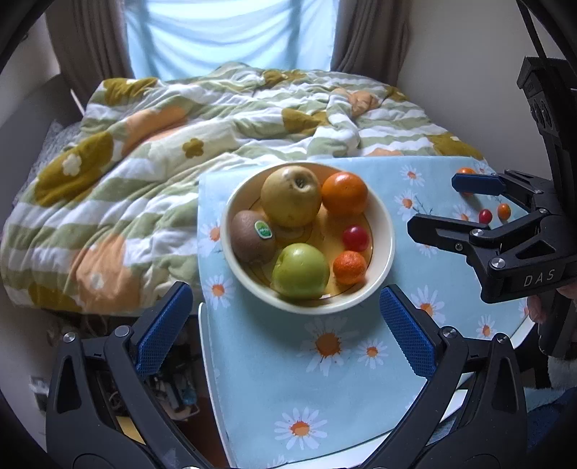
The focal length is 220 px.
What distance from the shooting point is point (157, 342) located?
0.069 meters

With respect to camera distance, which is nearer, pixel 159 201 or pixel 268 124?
pixel 159 201

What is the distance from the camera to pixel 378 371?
183 mm

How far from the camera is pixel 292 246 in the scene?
20.9 cm

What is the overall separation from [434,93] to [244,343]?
1391 millimetres

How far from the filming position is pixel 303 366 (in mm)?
188

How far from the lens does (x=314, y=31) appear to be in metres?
1.043

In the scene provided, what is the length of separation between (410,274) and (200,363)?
67.8 centimetres

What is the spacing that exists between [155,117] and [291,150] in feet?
1.559

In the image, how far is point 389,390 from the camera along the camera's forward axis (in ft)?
0.551

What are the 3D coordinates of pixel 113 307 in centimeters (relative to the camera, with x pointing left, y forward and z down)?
(42.9, 39.3, 21.4)

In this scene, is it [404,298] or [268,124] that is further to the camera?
[268,124]

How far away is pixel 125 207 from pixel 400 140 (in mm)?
915

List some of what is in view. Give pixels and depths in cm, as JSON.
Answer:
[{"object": "small mandarin", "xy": [348, 267], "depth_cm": 21.5}, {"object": "cream bowl", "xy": [386, 252], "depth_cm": 23.3}]

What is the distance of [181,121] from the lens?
2.191 feet

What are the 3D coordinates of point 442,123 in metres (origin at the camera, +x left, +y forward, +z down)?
(-0.850, 0.910, -0.532)

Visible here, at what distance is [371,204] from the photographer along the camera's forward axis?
0.273 meters

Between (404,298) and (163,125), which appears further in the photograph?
(163,125)
